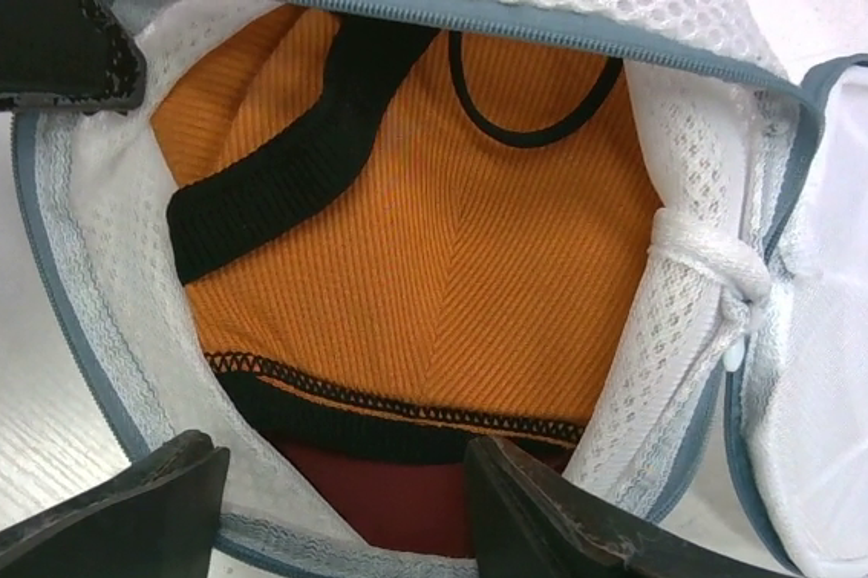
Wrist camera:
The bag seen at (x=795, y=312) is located 11.4 cm from the end effector's fingertips.
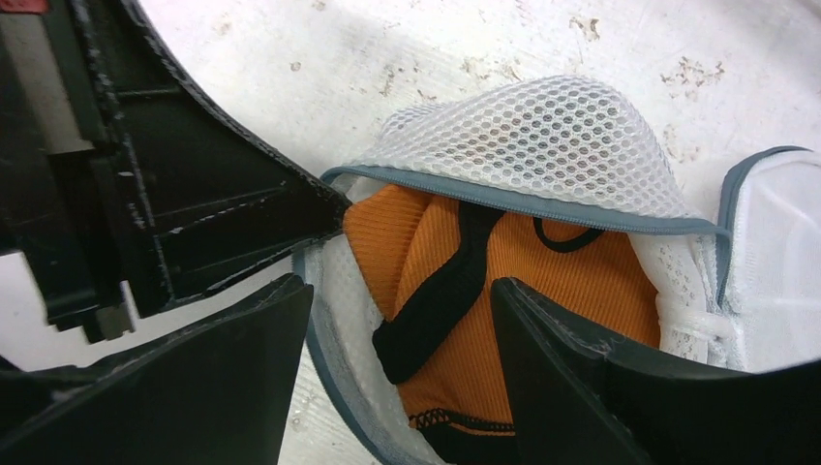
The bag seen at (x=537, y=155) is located 6.4 cm from the end effector's fingertips.
